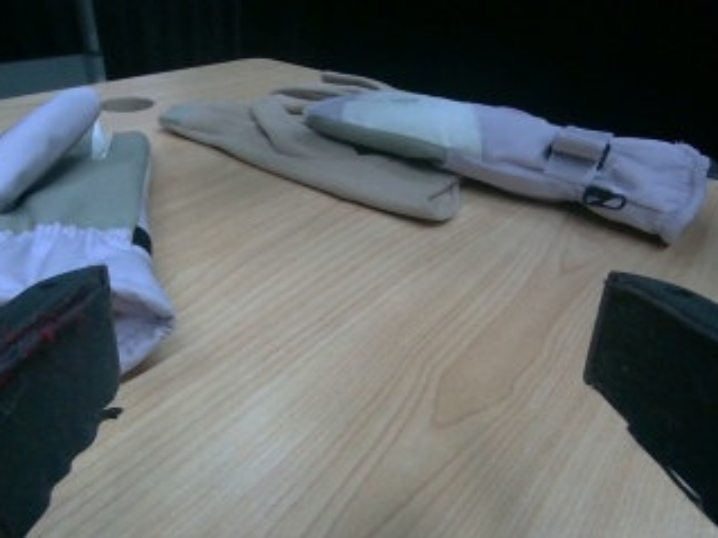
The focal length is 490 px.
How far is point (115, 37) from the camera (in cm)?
89.7
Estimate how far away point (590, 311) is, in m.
0.216
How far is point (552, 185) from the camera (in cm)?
28.6
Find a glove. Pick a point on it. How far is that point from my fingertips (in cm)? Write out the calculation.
Where the fingertips would meet: at (347, 302), depth: about 11.4 cm
Glove: at (635, 178), depth: about 26.3 cm
Ahead = object depth - fingertip depth = 26.3 - 11.4 = 14.9 cm
Right of the fingertips: about 16.9 cm
Down from the fingertips: about -5.7 cm
Distance = sqrt(ahead^2 + right^2 + down^2) = sqrt(14.9^2 + 16.9^2 + (-5.7)^2) = 23.2 cm
